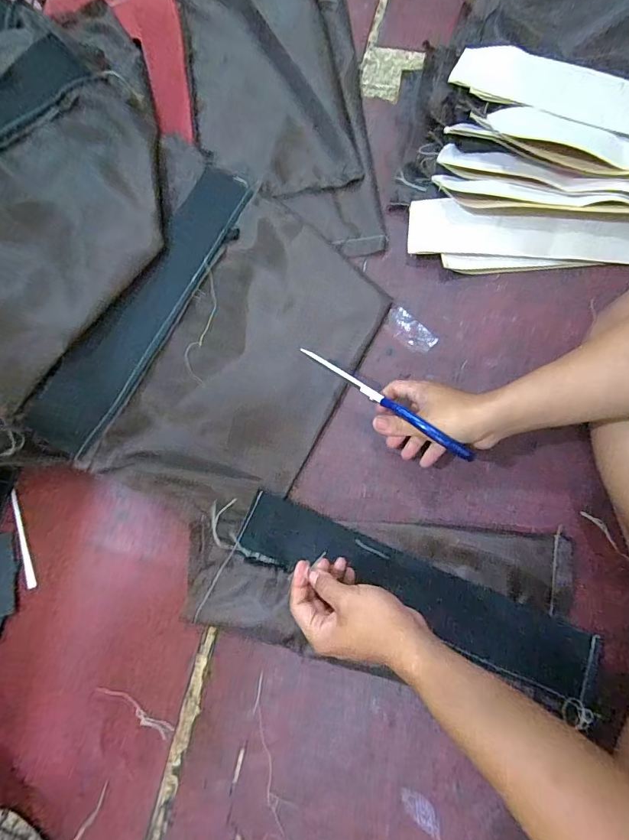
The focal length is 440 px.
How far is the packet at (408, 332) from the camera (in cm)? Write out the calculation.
Opposite edges: (388, 312), (431, 350)
Real size ≈ 7.3 cm
Size in pixels = √((431 − 388)² + (350 − 312)²) = 57 px
Distance = focal length × real size / size in pixels = 440 × 7.3 / 57 = 56.4 cm
